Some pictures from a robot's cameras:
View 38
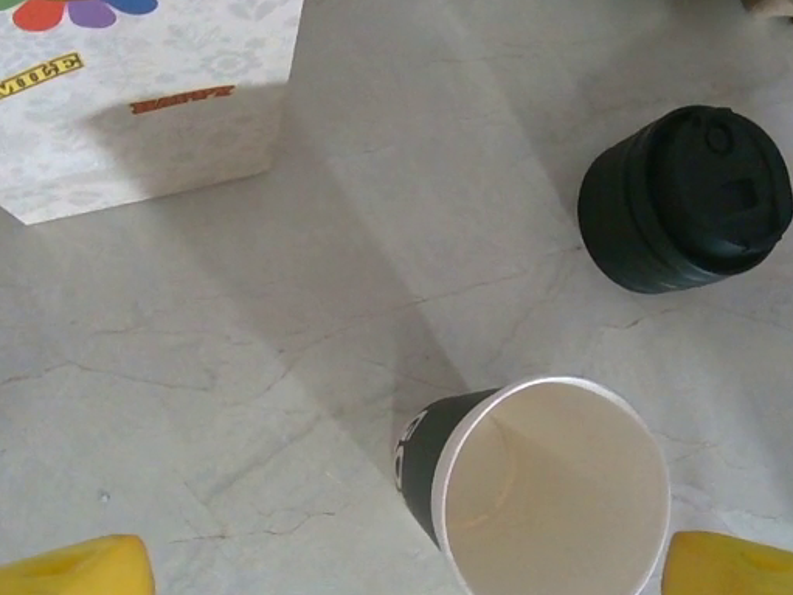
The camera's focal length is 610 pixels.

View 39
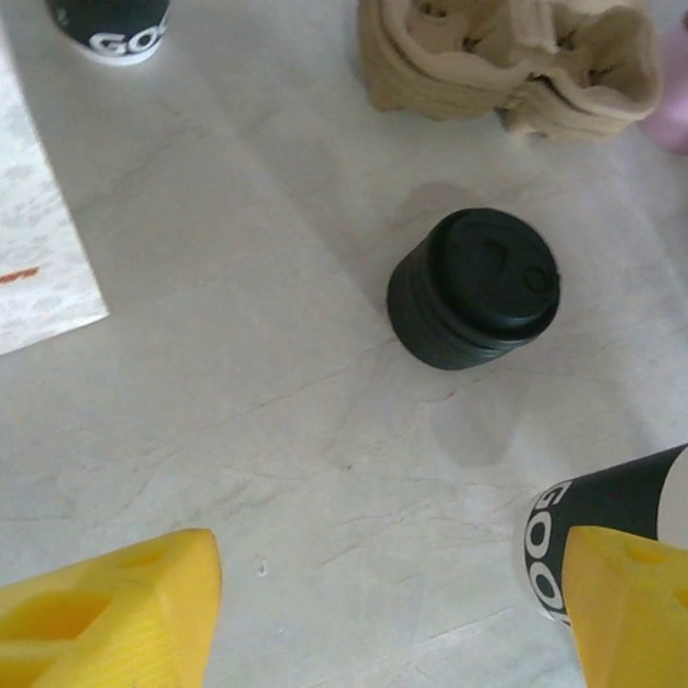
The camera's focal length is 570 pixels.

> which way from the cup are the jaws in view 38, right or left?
Left
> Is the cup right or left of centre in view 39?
Left
